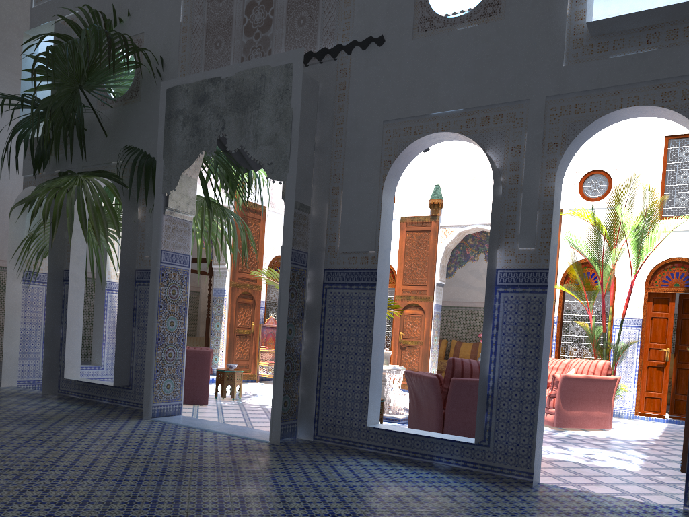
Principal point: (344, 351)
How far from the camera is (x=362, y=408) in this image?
3.61 metres

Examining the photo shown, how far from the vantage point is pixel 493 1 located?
320 centimetres

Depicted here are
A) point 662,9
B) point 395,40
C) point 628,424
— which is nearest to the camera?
point 662,9

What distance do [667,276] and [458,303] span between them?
13.4 feet

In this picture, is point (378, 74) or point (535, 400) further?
point (378, 74)

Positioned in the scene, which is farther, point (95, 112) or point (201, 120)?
point (95, 112)

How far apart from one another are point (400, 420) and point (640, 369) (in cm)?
335

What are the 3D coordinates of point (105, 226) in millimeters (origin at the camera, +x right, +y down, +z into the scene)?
(-1890, -988, 4656)

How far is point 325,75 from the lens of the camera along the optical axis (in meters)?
3.79

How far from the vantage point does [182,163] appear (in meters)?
4.05

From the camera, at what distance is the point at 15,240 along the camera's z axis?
18.0 ft

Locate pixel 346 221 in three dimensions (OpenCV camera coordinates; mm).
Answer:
(11, -810, 3680)

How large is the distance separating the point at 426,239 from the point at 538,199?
17.5 feet

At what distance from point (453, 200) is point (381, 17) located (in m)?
4.82

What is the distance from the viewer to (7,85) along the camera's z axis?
26.5 feet

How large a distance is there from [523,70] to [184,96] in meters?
2.26

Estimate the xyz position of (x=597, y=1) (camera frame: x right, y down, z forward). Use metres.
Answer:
(3.11, -4.31, 7.25)

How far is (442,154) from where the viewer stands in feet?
27.2

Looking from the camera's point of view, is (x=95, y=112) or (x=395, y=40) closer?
(x=395, y=40)

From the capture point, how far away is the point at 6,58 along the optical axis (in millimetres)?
8026

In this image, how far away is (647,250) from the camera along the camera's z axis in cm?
611

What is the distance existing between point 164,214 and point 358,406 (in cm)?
197

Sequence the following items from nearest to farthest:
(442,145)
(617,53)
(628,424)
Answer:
1. (617,53)
2. (628,424)
3. (442,145)
